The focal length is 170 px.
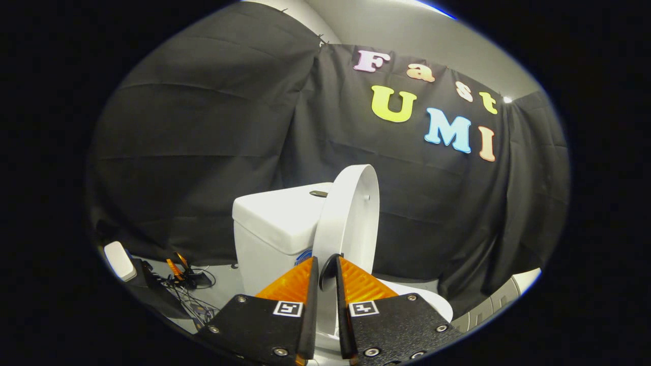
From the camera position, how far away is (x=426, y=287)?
0.941 m

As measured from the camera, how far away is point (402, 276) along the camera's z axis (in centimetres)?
109.5

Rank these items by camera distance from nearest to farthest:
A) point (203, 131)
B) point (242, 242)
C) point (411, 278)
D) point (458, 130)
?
point (242, 242) → point (203, 131) → point (458, 130) → point (411, 278)

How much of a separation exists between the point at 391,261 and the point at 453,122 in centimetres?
130.3

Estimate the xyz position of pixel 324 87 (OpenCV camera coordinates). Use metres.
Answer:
(-0.048, -0.852, 0.987)

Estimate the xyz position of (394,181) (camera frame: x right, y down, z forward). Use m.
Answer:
(0.414, -0.062, 1.042)

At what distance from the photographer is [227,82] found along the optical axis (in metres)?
0.558

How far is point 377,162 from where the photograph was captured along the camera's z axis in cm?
105.3

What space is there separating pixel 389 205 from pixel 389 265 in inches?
21.56

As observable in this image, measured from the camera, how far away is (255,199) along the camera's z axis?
0.243m

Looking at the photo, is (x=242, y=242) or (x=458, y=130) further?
(x=458, y=130)

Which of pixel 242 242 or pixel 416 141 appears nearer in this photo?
pixel 242 242

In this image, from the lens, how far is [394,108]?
1.012 meters

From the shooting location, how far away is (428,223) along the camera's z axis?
100.9cm

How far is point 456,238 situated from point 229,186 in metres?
1.615

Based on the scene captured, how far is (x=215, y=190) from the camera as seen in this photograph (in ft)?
2.465

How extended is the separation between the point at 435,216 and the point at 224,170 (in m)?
1.371

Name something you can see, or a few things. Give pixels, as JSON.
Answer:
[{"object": "white rounded block", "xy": [120, 260]}, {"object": "dark flush button", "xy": [319, 193]}, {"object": "toilet lid", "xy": [351, 218]}]
